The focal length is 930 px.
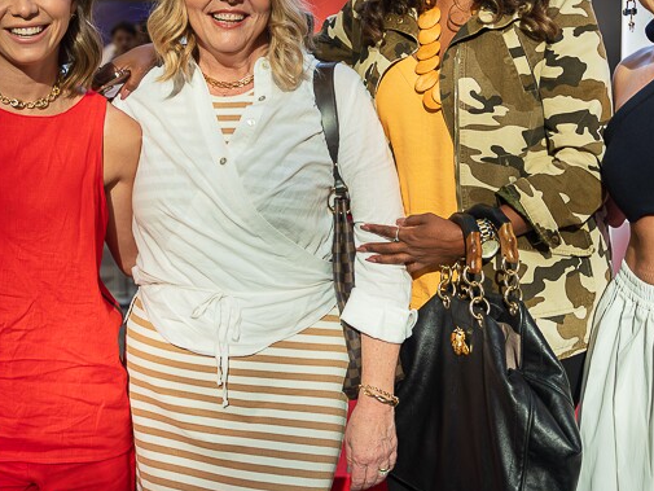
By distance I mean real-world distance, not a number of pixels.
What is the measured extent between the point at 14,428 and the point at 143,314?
309mm

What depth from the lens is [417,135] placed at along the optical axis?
6.31 ft

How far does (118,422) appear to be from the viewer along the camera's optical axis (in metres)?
1.80

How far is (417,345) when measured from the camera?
188cm

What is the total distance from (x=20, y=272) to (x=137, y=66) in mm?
489

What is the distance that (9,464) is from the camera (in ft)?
5.68

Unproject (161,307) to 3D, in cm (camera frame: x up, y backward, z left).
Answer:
(-12, -178, 31)

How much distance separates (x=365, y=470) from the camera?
1.78 meters

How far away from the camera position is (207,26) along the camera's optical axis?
1731 millimetres

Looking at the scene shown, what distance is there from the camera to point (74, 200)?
68.6 inches

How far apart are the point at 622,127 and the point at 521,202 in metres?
0.26

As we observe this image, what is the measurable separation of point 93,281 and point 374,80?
28.0 inches

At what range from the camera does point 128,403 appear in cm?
183

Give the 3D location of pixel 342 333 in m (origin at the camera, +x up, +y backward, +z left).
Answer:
(-0.17, -1.81, -0.03)

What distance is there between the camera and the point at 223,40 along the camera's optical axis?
172cm

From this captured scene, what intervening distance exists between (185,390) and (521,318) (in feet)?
2.14

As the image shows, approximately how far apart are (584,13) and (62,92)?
3.44 ft

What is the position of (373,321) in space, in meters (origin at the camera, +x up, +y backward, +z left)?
(-0.14, -1.74, -0.09)
